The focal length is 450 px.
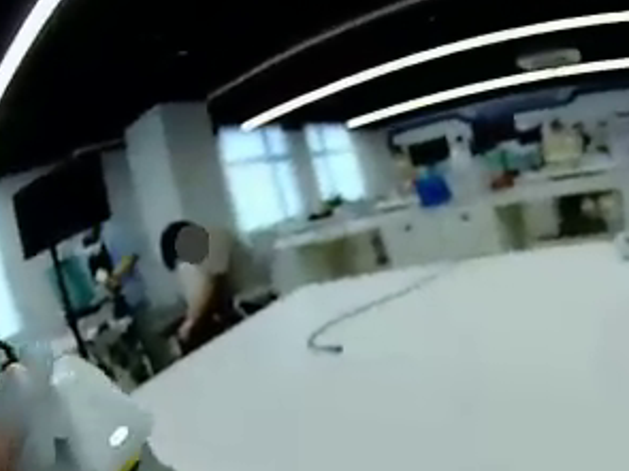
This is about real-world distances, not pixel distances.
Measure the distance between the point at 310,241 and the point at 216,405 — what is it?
2.46 m

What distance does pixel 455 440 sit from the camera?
1.213 ft

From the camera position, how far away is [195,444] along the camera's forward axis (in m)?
0.55

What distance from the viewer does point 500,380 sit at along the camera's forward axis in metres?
0.45

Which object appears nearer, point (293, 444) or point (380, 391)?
point (293, 444)

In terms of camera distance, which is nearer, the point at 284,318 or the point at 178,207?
the point at 284,318

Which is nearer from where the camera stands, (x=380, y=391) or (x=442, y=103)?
(x=380, y=391)

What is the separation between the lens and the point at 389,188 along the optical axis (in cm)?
497.2

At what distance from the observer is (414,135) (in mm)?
4860

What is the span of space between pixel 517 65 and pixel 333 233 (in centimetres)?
295.5

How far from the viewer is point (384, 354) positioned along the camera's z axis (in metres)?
0.65

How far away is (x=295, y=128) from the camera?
16.739 ft

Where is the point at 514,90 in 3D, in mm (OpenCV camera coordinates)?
(1994, -1631, 4308)

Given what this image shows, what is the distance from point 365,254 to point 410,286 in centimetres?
253.3

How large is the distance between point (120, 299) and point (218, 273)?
573 mm

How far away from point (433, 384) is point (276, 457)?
8.06 inches

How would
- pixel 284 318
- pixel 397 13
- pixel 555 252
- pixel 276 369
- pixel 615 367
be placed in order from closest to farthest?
pixel 615 367
pixel 276 369
pixel 555 252
pixel 284 318
pixel 397 13

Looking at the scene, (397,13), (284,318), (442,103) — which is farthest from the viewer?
(442,103)

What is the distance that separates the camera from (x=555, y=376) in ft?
1.36

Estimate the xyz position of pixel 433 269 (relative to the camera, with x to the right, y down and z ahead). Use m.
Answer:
(0.299, 0.085, 1.101)

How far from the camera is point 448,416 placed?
415mm

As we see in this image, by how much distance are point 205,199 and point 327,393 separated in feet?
11.62

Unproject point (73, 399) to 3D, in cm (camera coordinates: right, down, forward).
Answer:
(-11.9, 6.7, 18.2)
